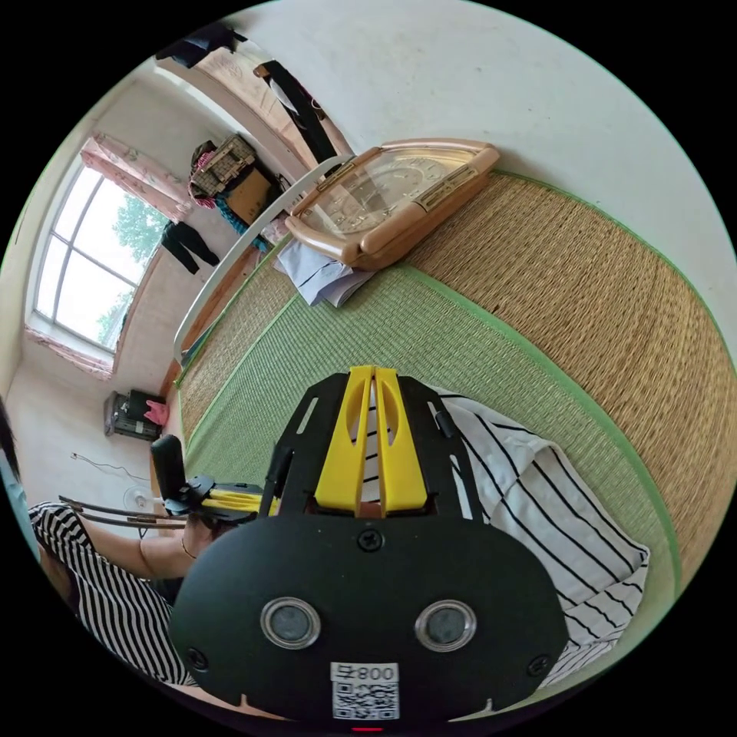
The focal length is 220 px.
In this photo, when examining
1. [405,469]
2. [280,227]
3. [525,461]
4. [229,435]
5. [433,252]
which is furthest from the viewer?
[280,227]

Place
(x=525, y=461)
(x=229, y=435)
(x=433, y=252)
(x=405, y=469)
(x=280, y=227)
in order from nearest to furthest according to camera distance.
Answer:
(x=405, y=469) → (x=525, y=461) → (x=433, y=252) → (x=229, y=435) → (x=280, y=227)

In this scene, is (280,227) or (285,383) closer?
(285,383)

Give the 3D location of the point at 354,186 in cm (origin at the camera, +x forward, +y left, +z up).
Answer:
(43.0, 4.6, 49.0)

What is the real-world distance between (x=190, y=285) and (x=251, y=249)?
43.32 inches

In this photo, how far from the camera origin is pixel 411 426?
0.276 feet

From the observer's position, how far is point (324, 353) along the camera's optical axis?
0.379m

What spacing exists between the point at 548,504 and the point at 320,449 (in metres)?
0.276

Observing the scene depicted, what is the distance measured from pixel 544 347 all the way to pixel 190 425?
36.16 inches

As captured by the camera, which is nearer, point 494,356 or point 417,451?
point 417,451

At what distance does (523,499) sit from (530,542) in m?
0.061

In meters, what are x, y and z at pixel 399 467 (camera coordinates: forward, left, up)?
(0.070, -0.009, -0.031)

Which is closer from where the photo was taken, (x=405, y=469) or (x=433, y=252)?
(x=405, y=469)

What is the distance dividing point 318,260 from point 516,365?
0.436 metres

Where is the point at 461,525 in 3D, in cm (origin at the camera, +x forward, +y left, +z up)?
(4.8, -2.4, -4.1)

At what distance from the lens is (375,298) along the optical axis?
1.205ft

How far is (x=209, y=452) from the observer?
470 millimetres

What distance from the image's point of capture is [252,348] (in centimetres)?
49.1

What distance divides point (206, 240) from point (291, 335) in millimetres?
2761

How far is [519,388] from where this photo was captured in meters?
0.235

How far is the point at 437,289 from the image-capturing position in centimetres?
31.8

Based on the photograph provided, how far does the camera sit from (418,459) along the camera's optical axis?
0.237 ft

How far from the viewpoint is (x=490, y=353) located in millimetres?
261
